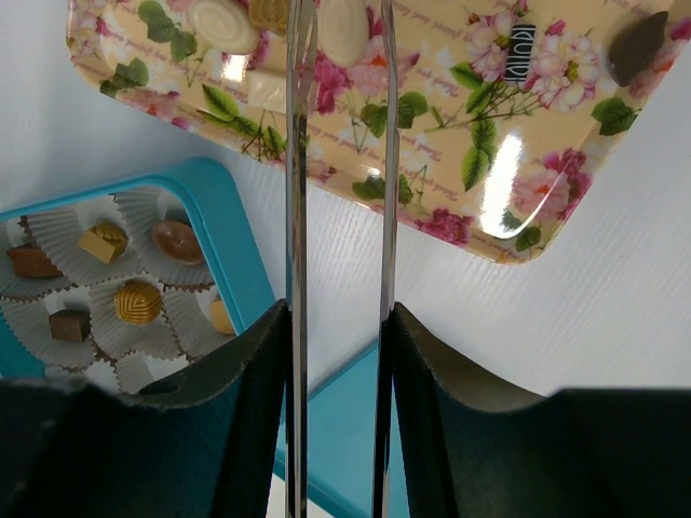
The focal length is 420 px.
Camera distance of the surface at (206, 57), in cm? roughly 23.6 cm
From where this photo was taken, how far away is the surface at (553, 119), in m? roughly 0.226 m
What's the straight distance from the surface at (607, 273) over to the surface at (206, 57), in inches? roughly 10.7 in
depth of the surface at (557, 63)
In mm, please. roughly 215 mm
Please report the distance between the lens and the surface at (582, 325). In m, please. roughly 0.275 m
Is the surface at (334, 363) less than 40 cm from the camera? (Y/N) Y
